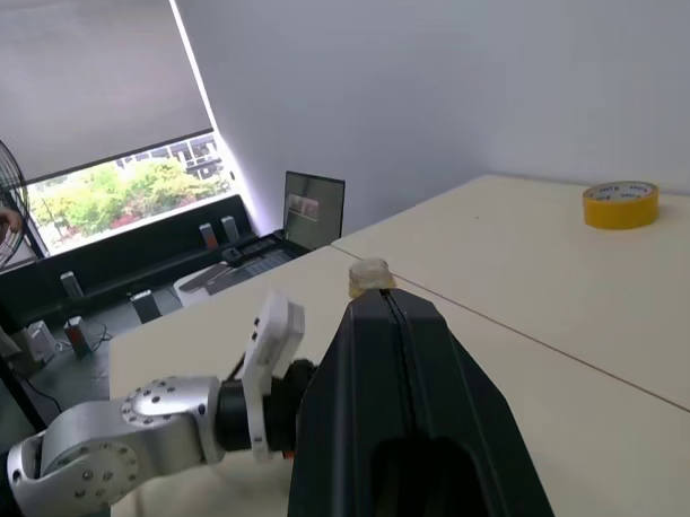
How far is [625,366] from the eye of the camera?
0.36 meters

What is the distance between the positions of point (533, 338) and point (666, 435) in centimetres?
13.5

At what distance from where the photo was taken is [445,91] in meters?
0.90

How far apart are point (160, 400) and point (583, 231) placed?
541mm

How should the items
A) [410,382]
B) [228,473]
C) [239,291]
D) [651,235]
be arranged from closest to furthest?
[410,382] → [228,473] → [651,235] → [239,291]

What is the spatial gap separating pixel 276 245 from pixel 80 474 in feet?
2.99

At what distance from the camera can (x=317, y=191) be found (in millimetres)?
987

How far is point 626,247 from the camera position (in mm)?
529

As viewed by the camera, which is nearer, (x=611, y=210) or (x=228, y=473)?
(x=228, y=473)

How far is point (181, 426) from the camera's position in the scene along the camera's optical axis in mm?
286

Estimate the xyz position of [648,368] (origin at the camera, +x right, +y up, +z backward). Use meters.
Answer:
(0.238, -0.087, -0.352)

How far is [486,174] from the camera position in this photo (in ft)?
2.95

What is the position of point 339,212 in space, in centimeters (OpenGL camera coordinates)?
(-1.2, 9.4, -92.6)

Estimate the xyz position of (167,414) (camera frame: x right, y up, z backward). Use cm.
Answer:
(-11.5, -10.1, -28.7)

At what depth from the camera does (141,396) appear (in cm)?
29.6

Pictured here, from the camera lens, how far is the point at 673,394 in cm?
32.6

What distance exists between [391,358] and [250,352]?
9.99 inches

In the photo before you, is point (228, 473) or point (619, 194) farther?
point (619, 194)

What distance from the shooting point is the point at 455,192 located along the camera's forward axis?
2.753 feet

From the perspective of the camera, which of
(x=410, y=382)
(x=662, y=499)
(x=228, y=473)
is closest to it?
(x=410, y=382)

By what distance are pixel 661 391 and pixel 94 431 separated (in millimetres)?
392

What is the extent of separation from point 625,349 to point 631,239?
0.22 meters

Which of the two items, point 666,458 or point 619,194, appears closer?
point 666,458
